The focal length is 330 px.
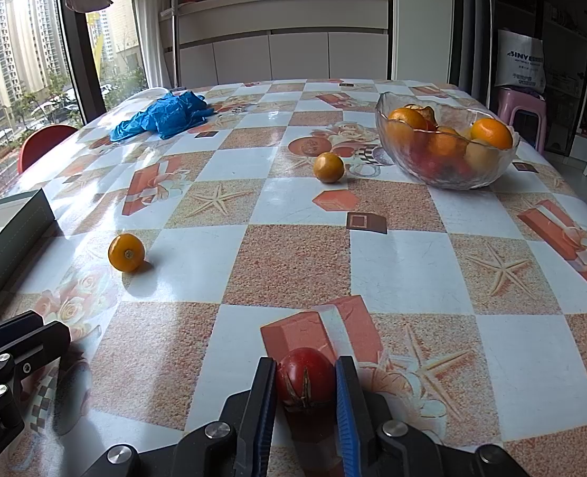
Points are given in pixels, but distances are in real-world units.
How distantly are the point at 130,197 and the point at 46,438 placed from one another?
20.8 centimetres

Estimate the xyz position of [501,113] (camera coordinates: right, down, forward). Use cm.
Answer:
(102.5, -67.8, 131.3)

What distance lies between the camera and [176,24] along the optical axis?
51.63 inches

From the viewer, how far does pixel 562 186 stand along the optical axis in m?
0.23

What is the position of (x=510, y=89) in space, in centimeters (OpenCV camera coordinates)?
(104.6, -78.8, 122.3)

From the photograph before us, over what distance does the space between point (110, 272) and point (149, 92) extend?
134.8cm

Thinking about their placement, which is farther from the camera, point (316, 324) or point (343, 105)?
point (343, 105)

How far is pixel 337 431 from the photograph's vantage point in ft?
0.34

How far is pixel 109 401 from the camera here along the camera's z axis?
0.378ft

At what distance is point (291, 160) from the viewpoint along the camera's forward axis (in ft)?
0.93

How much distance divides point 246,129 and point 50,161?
0.34 metres

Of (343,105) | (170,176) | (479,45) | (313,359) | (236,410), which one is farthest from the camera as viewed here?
(479,45)

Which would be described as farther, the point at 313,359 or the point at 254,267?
the point at 254,267

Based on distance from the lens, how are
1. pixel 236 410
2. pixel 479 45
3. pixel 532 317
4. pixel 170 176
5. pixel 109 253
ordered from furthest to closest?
pixel 479 45, pixel 170 176, pixel 109 253, pixel 532 317, pixel 236 410

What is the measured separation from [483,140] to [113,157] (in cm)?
40.3

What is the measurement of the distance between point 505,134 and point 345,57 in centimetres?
145.5

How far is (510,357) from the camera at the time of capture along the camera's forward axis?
11.9 cm

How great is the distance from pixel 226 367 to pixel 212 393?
0.01m

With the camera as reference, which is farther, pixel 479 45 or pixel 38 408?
pixel 479 45

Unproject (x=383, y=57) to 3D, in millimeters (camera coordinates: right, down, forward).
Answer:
(426, -909, 1387)

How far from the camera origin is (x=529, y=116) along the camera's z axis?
4.191ft

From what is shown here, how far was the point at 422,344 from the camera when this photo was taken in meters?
0.13

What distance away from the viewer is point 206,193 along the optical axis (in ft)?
0.82
